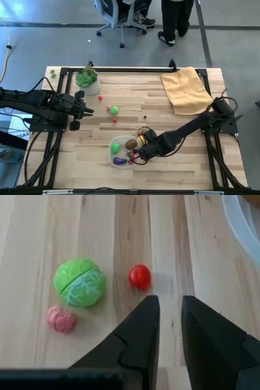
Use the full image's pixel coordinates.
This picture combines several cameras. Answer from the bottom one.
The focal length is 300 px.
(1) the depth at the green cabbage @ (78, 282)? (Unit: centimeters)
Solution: Approx. 29 centimeters
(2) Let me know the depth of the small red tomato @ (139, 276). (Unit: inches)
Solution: Approx. 12 inches
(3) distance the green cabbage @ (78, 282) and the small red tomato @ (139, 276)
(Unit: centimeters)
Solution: Approx. 6 centimeters
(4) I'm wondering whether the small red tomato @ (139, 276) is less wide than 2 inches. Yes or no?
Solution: Yes
